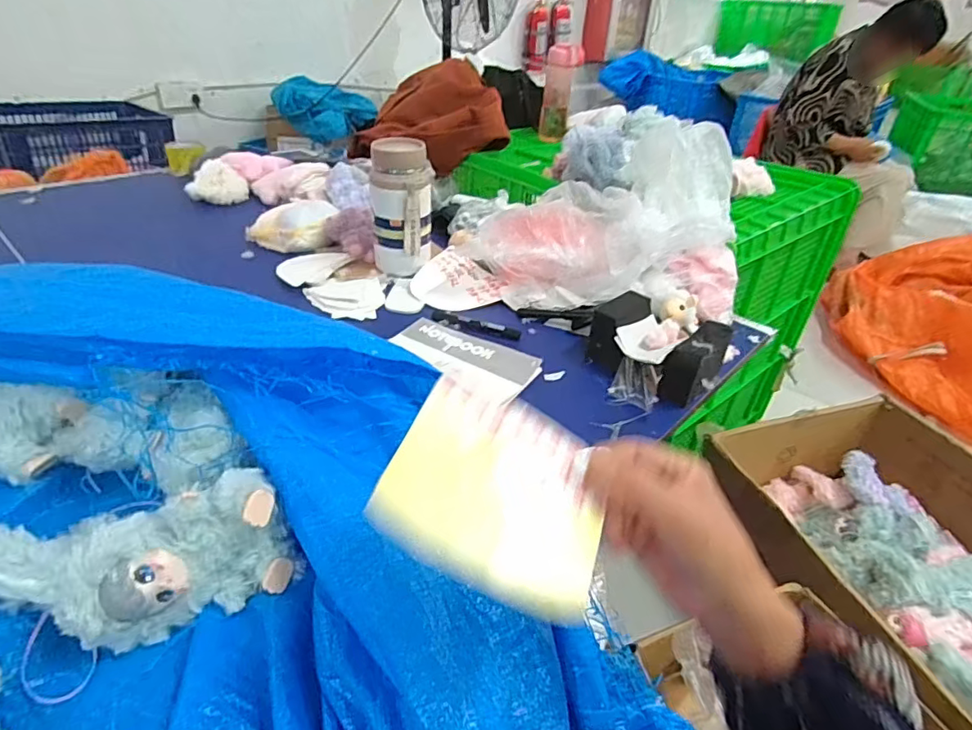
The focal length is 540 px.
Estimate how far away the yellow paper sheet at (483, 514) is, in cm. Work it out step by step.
Edge pixels: (376, 483), (590, 601)
Physical size: about 13.6 cm
Apparent size = sqrt((590 - 376)^2 + (601 - 483)^2) = 244 px
Distance from the camera = focal length * physical size / apparent size = 540 * 13.6 / 244 = 30.1 cm
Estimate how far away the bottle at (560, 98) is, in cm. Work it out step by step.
Edge pixels: (567, 42), (550, 142)
Physical size: about 25.4 cm
Apparent size = sqrt((567 - 550)^2 + (142 - 42)^2) = 101 px
Distance from the camera = focal length * physical size / apparent size = 540 * 25.4 / 101 = 135.8 cm
